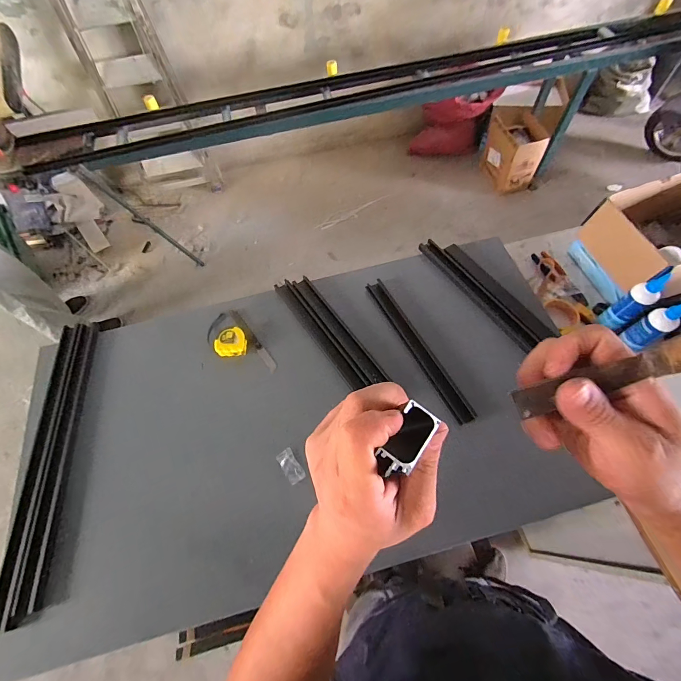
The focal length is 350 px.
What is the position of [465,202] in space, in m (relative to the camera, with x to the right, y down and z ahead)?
(0.651, -0.714, 1.801)

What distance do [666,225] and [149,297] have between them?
1.869 m

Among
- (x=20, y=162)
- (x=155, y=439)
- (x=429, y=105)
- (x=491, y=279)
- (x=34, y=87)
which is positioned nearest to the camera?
(x=155, y=439)

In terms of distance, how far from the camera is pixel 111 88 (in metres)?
1.430

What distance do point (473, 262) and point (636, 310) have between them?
0.340 meters

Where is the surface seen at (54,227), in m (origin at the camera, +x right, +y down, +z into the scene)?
(-1.344, -0.534, 1.633)

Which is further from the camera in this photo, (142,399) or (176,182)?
(176,182)

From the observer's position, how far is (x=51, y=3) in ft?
4.002

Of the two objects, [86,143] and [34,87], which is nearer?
[86,143]

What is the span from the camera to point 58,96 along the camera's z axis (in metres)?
1.450

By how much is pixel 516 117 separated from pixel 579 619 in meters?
2.054

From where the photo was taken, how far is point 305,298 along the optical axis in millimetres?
814

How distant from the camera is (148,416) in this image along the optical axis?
0.698 metres

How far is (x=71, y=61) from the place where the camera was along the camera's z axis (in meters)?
1.343

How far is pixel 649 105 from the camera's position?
1.921 meters

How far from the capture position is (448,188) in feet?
6.018

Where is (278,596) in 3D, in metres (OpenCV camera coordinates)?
(-0.046, 0.191, 0.259)

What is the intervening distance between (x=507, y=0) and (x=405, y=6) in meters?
0.487

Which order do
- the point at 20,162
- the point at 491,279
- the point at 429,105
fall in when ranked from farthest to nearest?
the point at 429,105 > the point at 20,162 > the point at 491,279

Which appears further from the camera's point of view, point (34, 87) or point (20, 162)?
point (34, 87)

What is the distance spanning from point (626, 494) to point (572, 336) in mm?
104

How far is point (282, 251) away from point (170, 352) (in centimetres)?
108.1

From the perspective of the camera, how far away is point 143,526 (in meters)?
0.616
